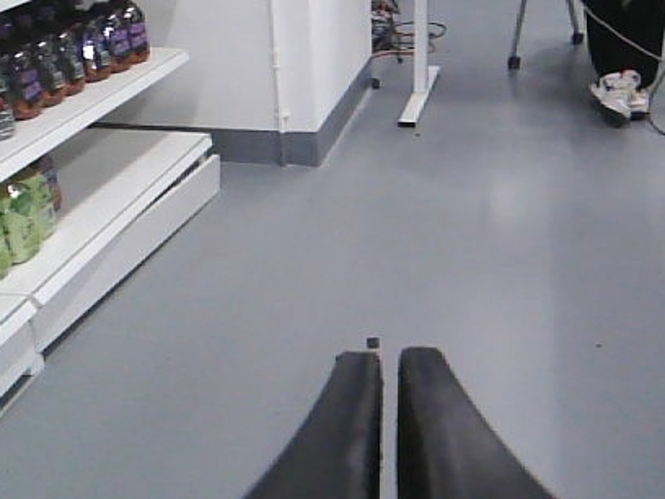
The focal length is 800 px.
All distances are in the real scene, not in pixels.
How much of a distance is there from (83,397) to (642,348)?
3.746 feet

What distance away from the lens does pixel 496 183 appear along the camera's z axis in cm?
243.2

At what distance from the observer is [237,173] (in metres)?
2.59

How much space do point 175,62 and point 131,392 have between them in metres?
0.98

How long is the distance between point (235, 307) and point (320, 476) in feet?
6.04

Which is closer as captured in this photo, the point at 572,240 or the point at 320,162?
the point at 572,240

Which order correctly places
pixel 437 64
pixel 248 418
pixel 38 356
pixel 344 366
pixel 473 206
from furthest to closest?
pixel 437 64
pixel 473 206
pixel 38 356
pixel 248 418
pixel 344 366

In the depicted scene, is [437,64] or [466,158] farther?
[437,64]

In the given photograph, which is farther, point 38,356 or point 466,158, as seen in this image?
point 466,158

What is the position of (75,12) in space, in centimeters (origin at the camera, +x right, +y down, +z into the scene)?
(-63.0, -58.6, 201.5)

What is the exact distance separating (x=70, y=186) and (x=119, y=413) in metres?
0.76

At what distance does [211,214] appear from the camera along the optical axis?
2.34 meters

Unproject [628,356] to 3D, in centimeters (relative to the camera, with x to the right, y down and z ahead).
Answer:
(61.1, 22.1, 165.6)

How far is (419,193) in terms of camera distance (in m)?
2.40

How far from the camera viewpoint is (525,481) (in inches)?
3.27

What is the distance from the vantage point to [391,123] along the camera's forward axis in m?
2.94

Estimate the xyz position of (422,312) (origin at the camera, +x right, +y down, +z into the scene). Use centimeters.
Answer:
(20.5, 14.3, 183.8)

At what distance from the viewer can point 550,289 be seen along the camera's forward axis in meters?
1.90

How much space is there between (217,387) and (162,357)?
0.17 metres

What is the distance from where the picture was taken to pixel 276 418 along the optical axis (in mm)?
1566

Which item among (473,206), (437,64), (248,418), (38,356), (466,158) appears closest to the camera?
(248,418)

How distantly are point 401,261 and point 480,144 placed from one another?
0.83 metres

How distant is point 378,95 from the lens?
3.23m
